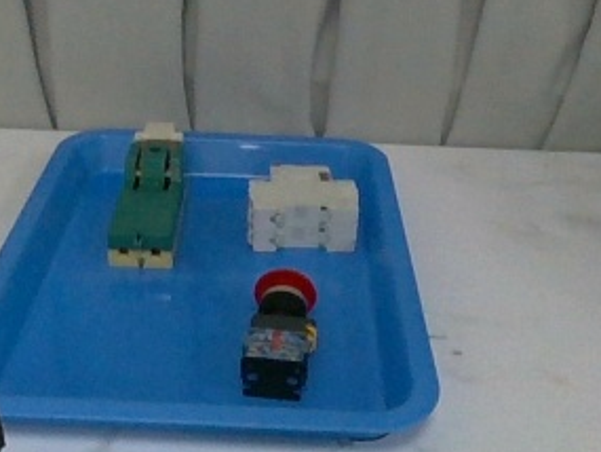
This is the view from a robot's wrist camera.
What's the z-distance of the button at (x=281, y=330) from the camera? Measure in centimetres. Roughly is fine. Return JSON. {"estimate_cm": 47}
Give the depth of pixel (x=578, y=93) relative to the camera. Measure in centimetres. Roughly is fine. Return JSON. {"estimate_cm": 71}
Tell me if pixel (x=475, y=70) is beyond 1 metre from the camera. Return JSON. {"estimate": false}
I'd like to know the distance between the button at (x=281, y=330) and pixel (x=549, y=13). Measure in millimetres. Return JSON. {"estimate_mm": 373}
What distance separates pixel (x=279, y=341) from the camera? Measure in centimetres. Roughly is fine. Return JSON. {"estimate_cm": 47}
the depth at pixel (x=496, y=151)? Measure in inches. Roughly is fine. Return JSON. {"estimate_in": 30}
